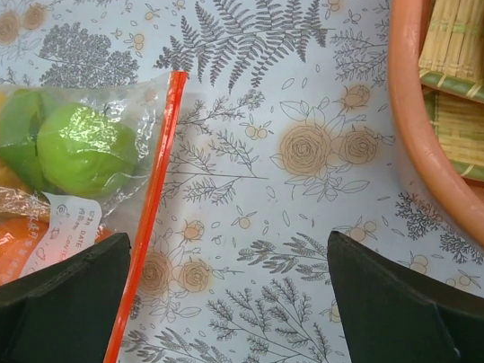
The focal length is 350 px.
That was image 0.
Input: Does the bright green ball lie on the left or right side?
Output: Left
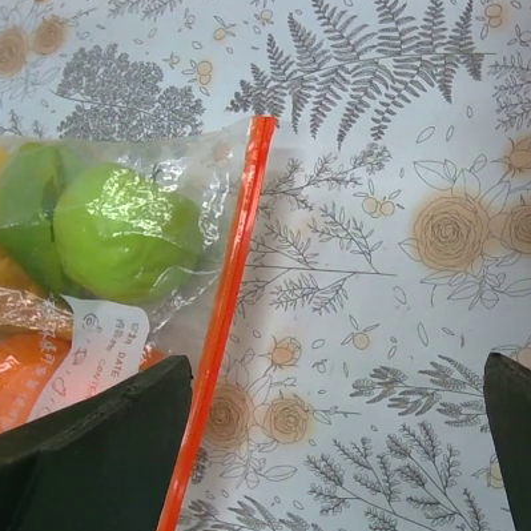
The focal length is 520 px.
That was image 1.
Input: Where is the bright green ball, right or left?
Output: Left
